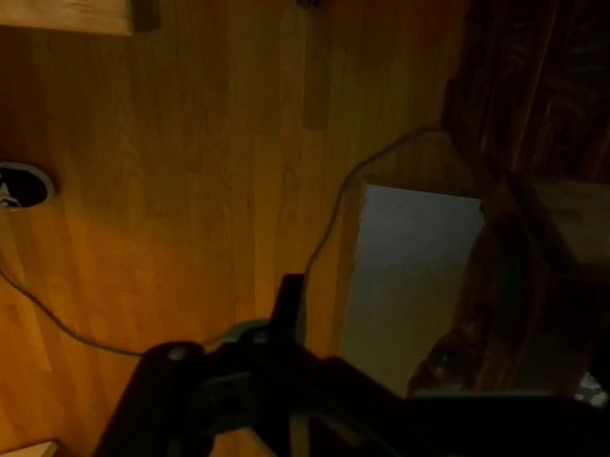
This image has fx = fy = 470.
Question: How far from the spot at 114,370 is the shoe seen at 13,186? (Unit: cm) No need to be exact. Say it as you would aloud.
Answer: Sixty-eight centimetres

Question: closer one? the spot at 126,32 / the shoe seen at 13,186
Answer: The spot at 126,32

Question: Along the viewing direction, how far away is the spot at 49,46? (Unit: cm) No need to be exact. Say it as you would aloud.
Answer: One hundred eight centimetres

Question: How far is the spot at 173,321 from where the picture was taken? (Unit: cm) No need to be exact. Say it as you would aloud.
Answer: One hundred forty-three centimetres

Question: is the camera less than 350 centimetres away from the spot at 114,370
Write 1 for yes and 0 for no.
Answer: 1

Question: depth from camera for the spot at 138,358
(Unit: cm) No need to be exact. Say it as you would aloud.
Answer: One hundred fifty-three centimetres

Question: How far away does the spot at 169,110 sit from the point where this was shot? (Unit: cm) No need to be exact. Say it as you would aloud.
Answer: One hundred ten centimetres

